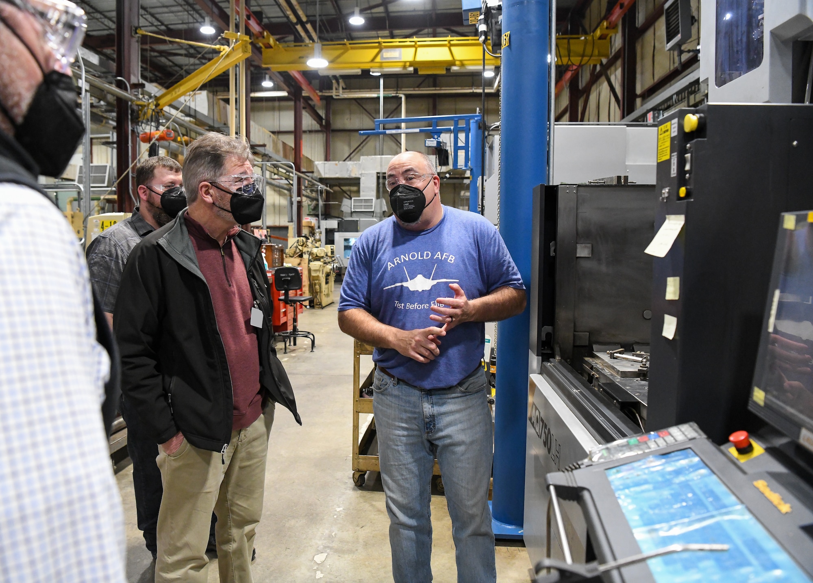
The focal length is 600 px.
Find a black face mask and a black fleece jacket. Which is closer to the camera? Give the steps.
Black face mask: at (409, 202), depth ≈ 179.6 cm
Black fleece jacket: at (186, 340), depth ≈ 160.6 cm
Compare the depths: 160.6 < 179.6
Closer: black fleece jacket
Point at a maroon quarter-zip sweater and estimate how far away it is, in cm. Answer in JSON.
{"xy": [231, 318], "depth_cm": 172.3}
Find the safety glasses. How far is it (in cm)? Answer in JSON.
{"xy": [242, 183], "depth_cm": 171.4}
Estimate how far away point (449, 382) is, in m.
1.737
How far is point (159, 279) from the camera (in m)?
1.598
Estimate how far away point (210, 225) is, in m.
1.717
